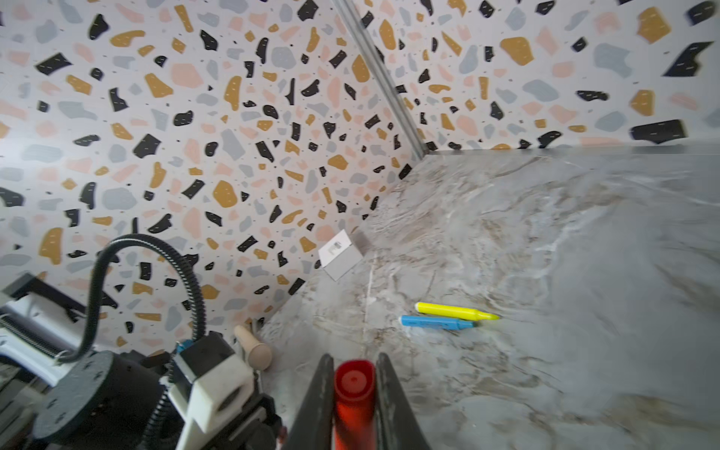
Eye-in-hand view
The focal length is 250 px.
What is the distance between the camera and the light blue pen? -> Looks like 40.1 cm.
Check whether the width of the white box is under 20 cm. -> Yes
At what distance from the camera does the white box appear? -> Depth: 60.6 cm.
